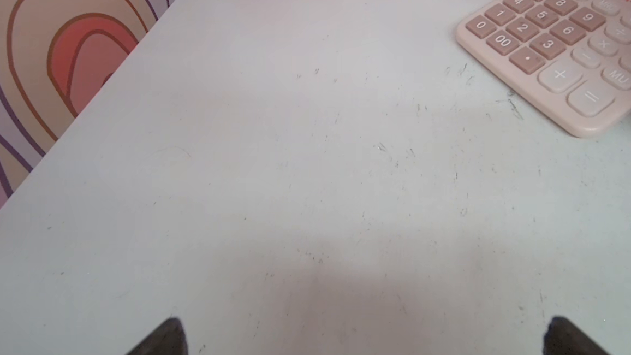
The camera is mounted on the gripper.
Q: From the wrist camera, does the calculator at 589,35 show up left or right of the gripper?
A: Right
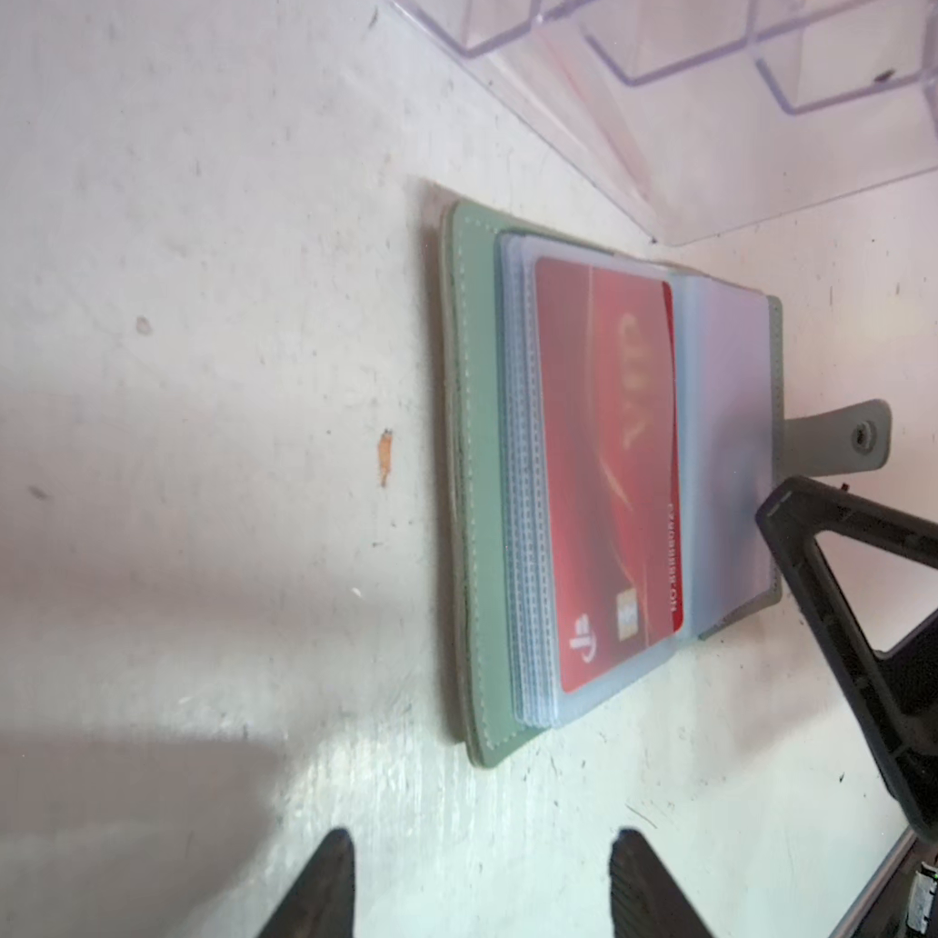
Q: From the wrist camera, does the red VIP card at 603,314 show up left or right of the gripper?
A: Right
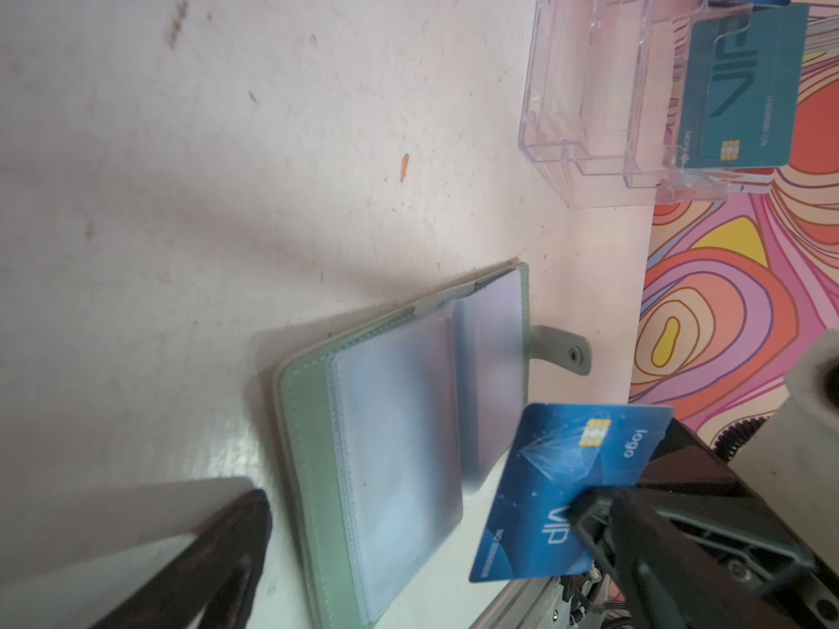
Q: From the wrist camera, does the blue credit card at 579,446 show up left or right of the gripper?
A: Right
